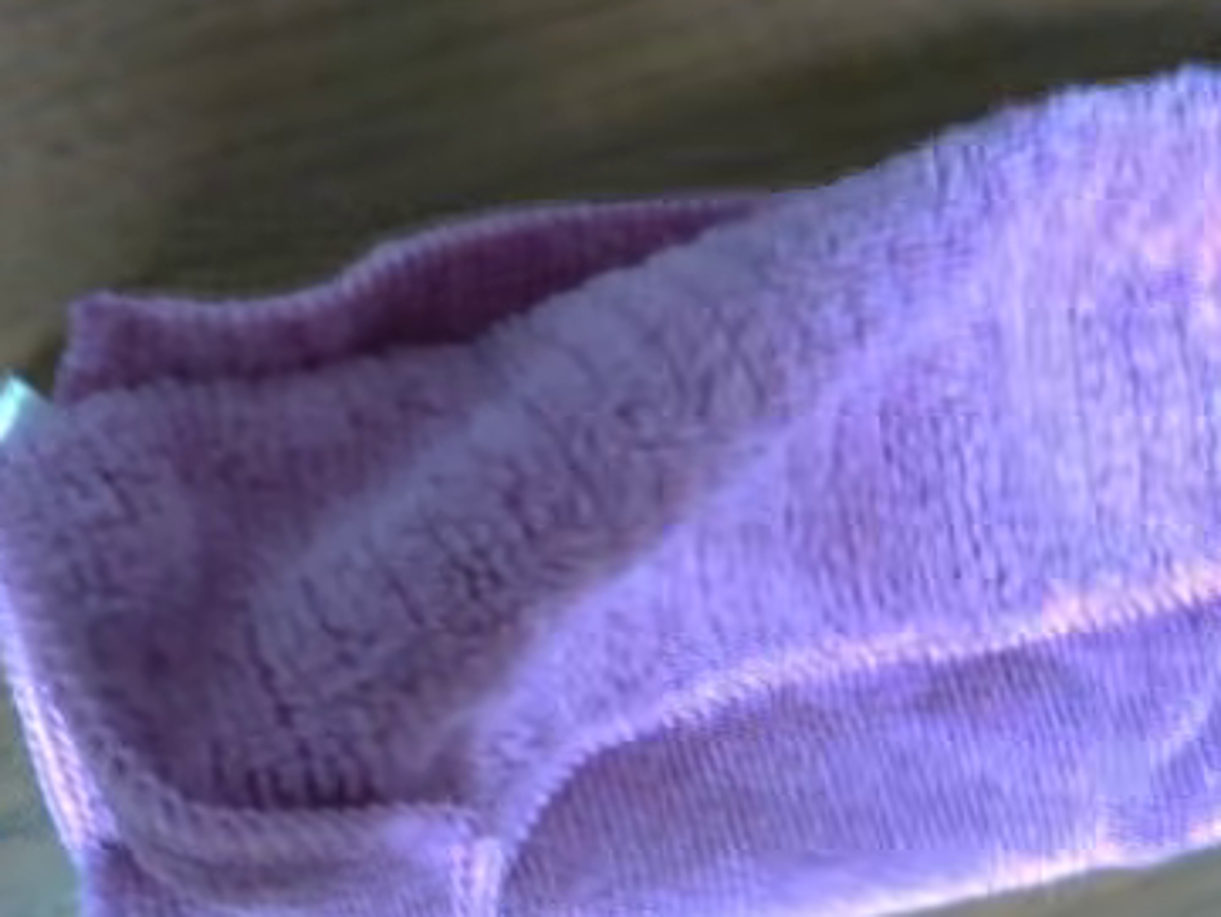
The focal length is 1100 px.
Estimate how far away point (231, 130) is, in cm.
14.7
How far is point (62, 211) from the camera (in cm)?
14.4
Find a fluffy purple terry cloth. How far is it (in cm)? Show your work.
Location: (955, 526)
Opposite edges: (782, 196), (929, 901)
Span in the image = sqrt((929 - 782)**2 + (901 - 196)**2) = 720 px
True span ~ 9.9 cm
Depth = focal length * true span / span in the image = 1100 * 9.9 / 720 = 15.1 cm
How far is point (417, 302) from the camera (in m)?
0.139
